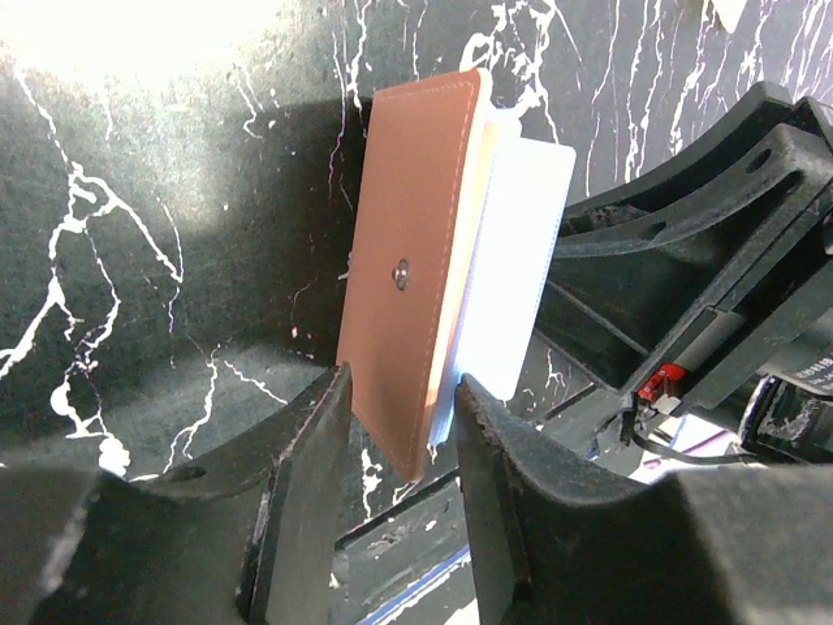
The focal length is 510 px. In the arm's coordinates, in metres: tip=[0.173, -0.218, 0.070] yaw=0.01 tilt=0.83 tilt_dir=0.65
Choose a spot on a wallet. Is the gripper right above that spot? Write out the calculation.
Wallet: at (410, 248)
Where the gripper would land: (401, 380)
Gap right in the picture ≈ 0.012 m
Gap up in the picture ≈ 0.035 m
Picture right, in the arm's axes = (cos(yaw), sin(yaw)) = (cos(0.01), sin(0.01)) = (1.000, 0.010)
Picture up, in the arm's axes = (-sin(yaw), cos(yaw)) = (-0.010, 1.000)
Move = gap right * picture right + gap up * picture up = 0.012 * (1.000, 0.010) + 0.035 * (-0.010, 1.000) = (0.012, 0.035) m
New position = tip + move = (0.173, -0.218) + (0.012, 0.035) = (0.185, -0.183) m
Length of the move = sqrt(0.012^2 + 0.035^2) = 0.037 m
Lined up (within 0.02 m)? 0.037 >= 0.02, so no
